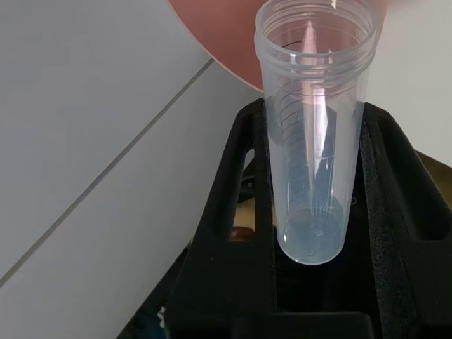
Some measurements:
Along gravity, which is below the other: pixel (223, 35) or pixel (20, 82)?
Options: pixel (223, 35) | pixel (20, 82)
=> pixel (223, 35)
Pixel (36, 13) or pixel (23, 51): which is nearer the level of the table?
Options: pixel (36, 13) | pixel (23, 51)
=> pixel (36, 13)
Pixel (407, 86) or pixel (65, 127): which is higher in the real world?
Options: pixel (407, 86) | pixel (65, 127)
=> pixel (65, 127)
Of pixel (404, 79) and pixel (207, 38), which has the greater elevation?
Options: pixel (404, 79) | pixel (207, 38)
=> pixel (207, 38)
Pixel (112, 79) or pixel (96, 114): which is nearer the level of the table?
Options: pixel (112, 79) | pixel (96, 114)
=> pixel (112, 79)
